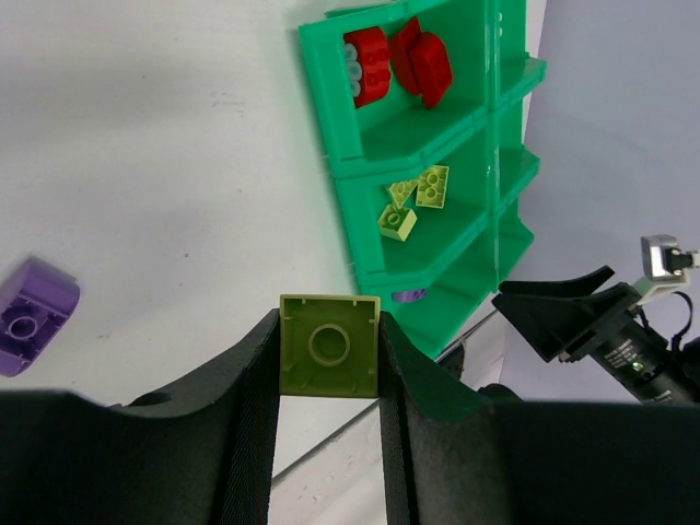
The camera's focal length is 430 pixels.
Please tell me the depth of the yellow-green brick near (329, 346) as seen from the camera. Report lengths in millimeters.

About 135 millimeters

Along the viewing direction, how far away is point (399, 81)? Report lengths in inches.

About 16.7 inches

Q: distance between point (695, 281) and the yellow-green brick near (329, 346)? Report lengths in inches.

About 28.6 inches

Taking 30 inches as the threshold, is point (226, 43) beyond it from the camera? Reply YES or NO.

NO

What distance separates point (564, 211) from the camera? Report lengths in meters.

About 0.729 meters

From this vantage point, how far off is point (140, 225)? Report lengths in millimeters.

About 284 millimeters

